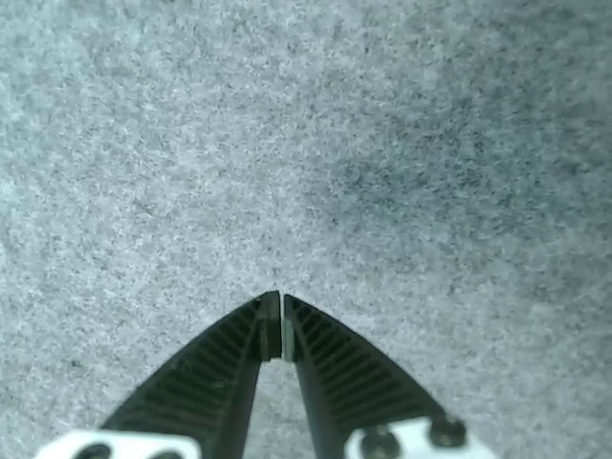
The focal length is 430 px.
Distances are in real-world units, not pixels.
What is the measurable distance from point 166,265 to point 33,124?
7.2 cm

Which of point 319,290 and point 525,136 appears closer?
point 525,136

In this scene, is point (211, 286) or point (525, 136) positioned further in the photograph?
point (211, 286)

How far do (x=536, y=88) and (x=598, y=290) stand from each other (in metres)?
0.08

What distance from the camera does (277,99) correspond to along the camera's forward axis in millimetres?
153

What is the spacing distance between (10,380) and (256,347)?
151 millimetres

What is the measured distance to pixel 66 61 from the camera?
156 millimetres

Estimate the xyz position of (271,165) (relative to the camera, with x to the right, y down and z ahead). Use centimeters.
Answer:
(-1.2, -2.4, 16.0)

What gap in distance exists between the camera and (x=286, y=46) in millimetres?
148

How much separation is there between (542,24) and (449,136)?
44 millimetres

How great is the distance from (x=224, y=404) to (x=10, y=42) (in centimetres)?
15.4

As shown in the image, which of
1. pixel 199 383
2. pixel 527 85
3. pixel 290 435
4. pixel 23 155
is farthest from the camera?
pixel 290 435

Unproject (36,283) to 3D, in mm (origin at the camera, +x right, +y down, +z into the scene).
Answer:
(-112, 22, 182)

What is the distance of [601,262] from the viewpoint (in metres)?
0.16

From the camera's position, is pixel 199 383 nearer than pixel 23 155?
Yes

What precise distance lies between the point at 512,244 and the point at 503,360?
4.8 cm

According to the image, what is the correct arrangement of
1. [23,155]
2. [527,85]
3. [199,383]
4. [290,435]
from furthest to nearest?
[290,435], [23,155], [527,85], [199,383]

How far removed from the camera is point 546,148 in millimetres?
150

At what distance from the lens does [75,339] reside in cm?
18.8

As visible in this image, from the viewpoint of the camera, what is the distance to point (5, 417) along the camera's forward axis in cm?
20.2

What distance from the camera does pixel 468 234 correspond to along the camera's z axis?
0.526ft

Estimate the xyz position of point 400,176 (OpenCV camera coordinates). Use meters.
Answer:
(0.035, -0.020, 0.157)

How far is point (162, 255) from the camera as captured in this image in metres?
0.17
